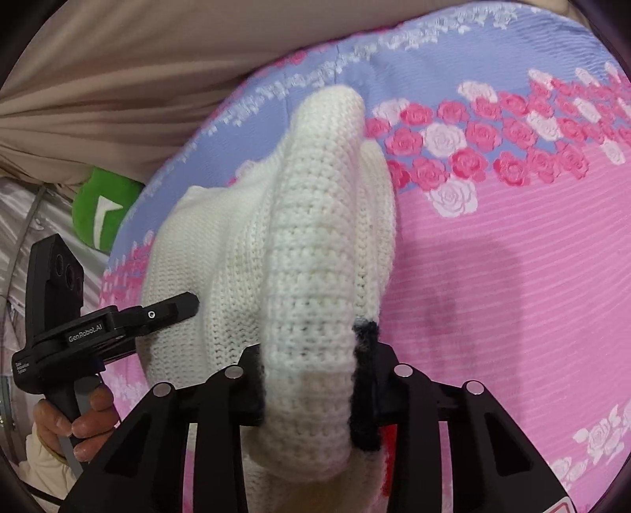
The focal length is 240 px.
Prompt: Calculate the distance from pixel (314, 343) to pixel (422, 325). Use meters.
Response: 0.099 meters

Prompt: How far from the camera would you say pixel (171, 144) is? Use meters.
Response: 0.508 meters

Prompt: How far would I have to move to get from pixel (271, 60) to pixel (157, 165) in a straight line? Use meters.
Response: 0.426 meters

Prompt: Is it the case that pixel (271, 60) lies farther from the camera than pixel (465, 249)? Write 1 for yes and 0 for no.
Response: 1

